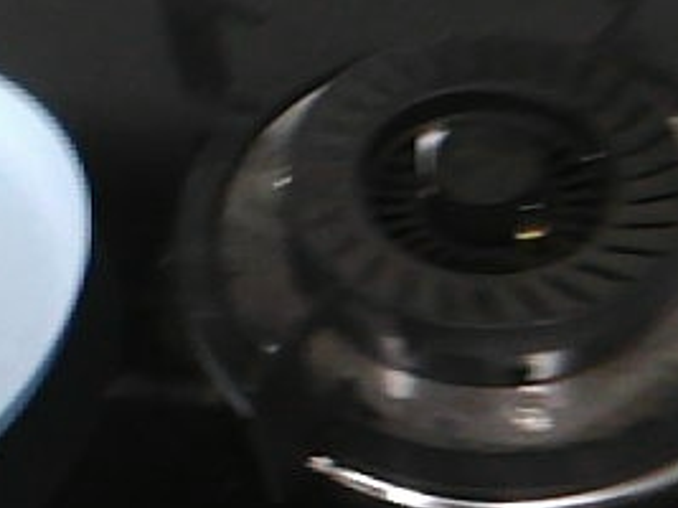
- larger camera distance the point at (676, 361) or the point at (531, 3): The point at (531, 3)
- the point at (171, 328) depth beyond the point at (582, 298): 5.1cm
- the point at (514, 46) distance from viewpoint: 36.8cm
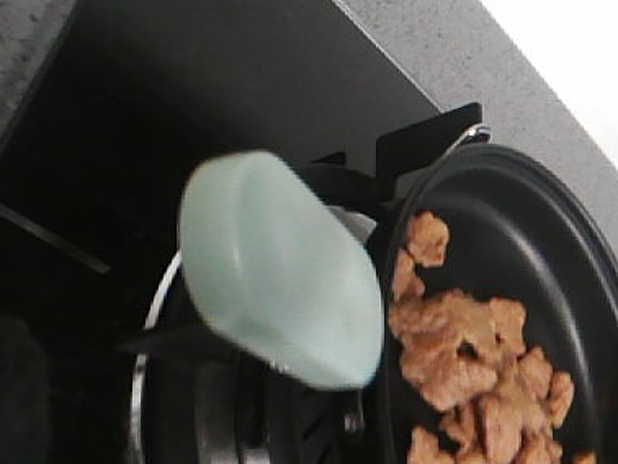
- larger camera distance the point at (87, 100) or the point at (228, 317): The point at (87, 100)
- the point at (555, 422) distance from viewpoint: 27.6cm
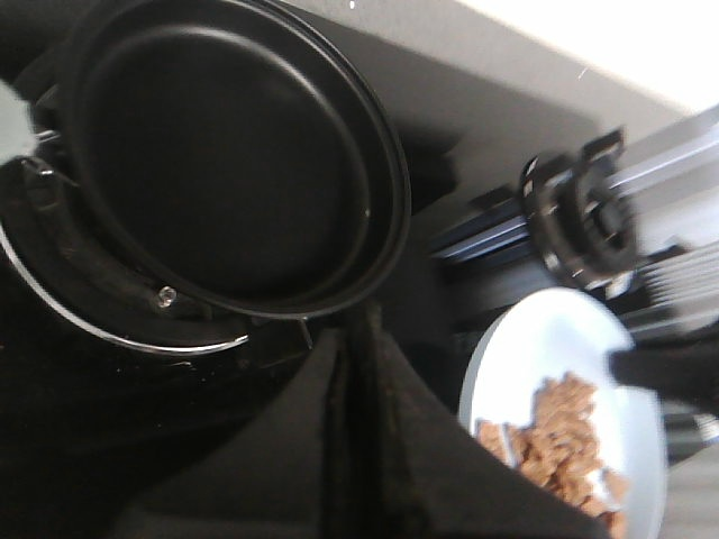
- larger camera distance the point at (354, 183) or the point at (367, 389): The point at (354, 183)
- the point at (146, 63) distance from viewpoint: 25.5cm
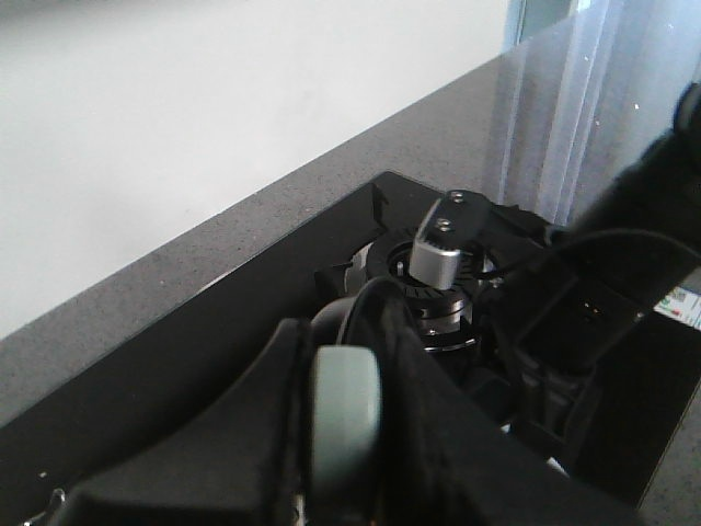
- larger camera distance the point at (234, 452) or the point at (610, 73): The point at (610, 73)
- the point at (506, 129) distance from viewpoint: 81.7cm
